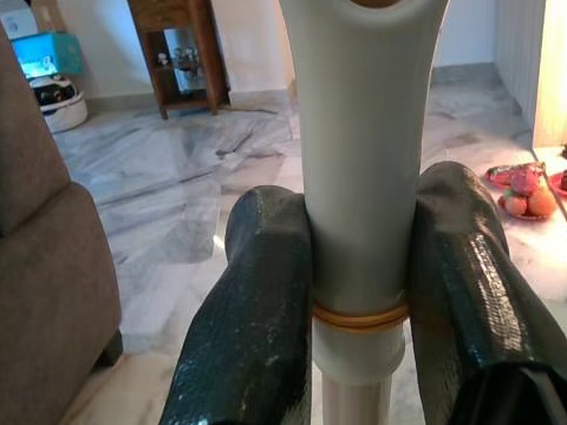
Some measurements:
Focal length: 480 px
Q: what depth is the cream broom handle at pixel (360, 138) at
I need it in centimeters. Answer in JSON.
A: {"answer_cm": 7.3}
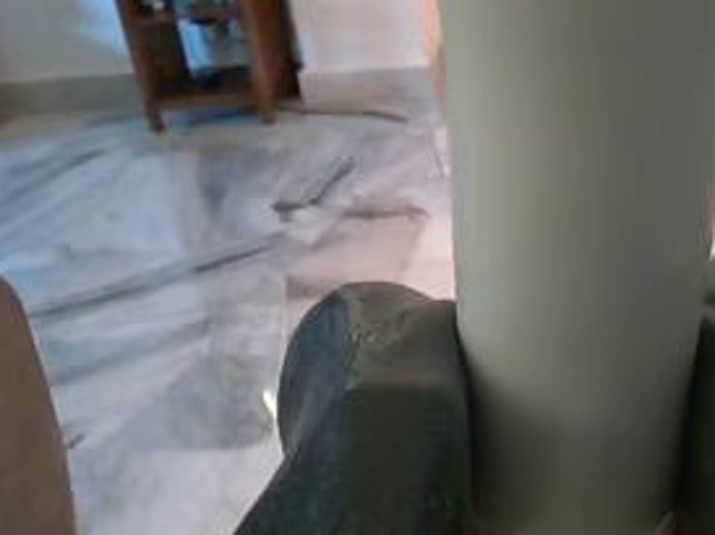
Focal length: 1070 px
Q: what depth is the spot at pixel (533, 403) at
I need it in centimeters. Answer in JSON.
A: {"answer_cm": 8.3}
